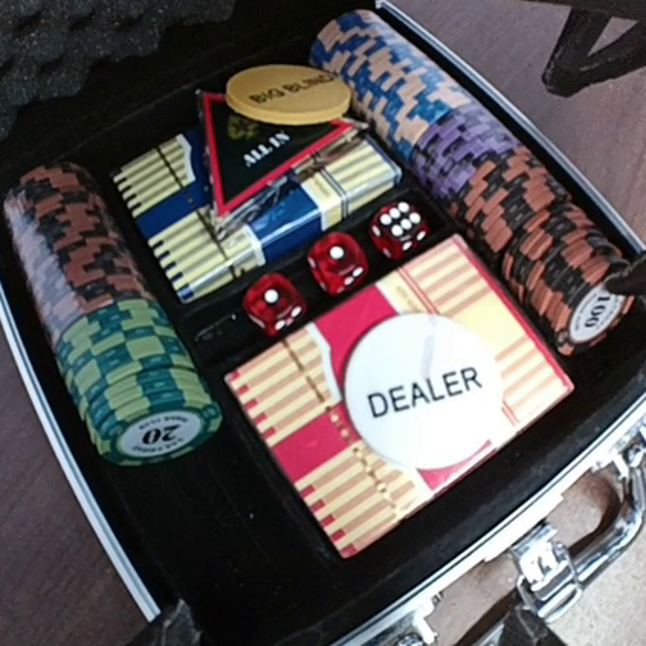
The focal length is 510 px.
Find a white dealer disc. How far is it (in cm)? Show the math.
Location: (422, 376)
Edges: (345, 391), (501, 391)
Span in pixels = 501 - 345 = 156 px
Physical span: about 4.7 cm
Distance from the camera = focal length * physical span / span in pixels = 510 * 4.7 / 156 = 15.4 cm
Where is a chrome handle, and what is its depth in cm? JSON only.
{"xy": [553, 578], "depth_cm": 13.9}
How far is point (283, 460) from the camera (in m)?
0.146
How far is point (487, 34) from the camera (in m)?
0.236
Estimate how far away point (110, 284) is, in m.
0.143
